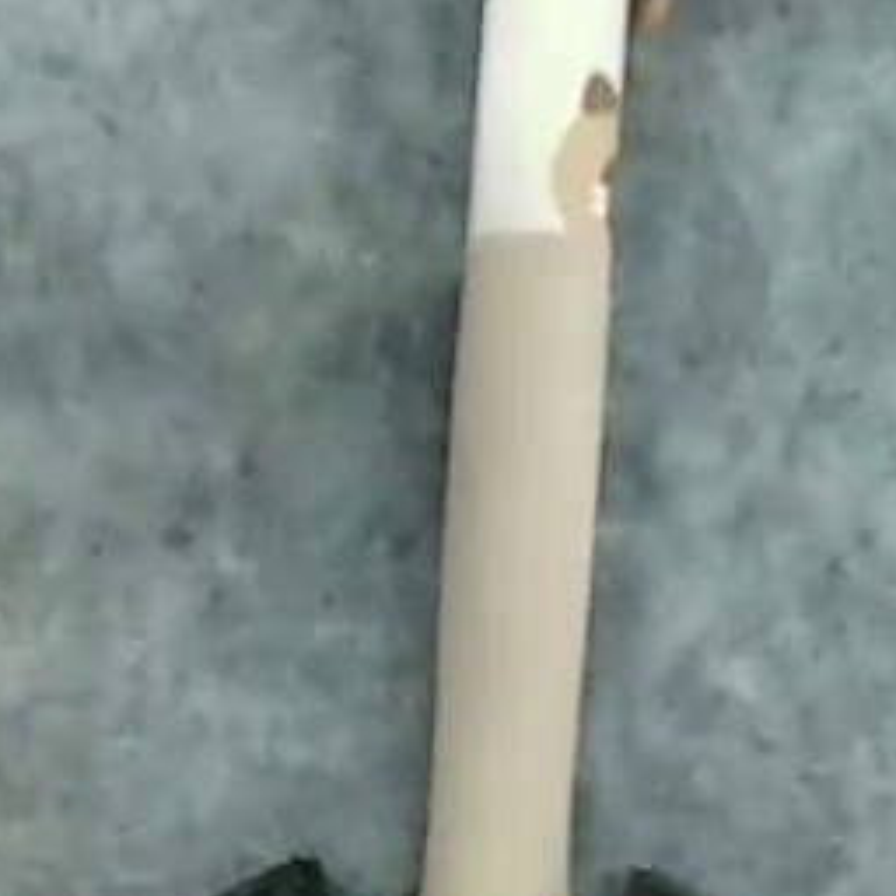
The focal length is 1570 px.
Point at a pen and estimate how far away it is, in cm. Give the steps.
Pixel: (516, 603)
Edge pixels: (445, 488), (591, 500)
Apparent size = sqrt((591 - 445)^2 + (500 - 488)^2) = 146 px
True size: about 1.1 cm
Depth = focal length * true size / apparent size = 1570 * 1.1 / 146 = 11.8 cm
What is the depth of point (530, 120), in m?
0.115
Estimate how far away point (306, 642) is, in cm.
11.9
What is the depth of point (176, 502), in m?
0.118
